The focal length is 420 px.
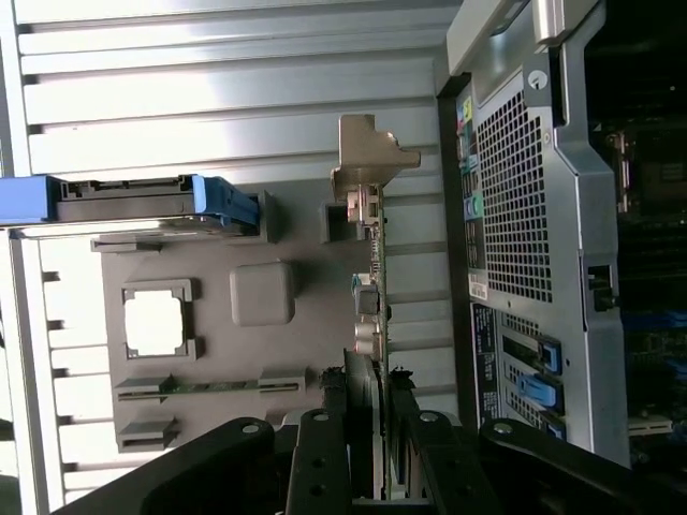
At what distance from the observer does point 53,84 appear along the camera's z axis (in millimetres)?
340

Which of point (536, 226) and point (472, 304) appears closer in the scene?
point (536, 226)

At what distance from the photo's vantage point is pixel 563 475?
3.34 inches

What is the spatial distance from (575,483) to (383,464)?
5.9cm

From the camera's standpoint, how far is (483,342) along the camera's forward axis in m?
0.332

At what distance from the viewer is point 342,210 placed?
1.025 feet

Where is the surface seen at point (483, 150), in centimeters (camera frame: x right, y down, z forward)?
(9.3, -7.4, 27.8)

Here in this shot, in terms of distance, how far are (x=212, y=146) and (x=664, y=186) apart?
36.0cm

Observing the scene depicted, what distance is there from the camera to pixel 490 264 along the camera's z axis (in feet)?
0.942

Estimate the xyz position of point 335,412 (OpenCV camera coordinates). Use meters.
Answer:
(-0.002, 0.040, 0.112)

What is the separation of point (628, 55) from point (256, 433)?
1.265ft

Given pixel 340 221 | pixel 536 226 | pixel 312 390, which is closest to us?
pixel 536 226

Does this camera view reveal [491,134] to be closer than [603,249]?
No

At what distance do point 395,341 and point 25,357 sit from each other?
1.002 feet

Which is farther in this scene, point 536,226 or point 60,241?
point 60,241

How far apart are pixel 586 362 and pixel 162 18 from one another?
38.2 cm

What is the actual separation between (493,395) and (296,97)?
28.6cm

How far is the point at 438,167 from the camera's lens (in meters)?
0.343

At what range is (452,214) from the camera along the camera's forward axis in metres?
0.328

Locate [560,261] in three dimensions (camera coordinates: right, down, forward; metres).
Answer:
(0.102, -0.001, 0.195)

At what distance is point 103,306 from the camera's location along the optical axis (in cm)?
34.4

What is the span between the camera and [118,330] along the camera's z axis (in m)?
0.335

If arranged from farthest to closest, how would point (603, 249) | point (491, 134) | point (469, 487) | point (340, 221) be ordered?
point (340, 221) → point (491, 134) → point (603, 249) → point (469, 487)
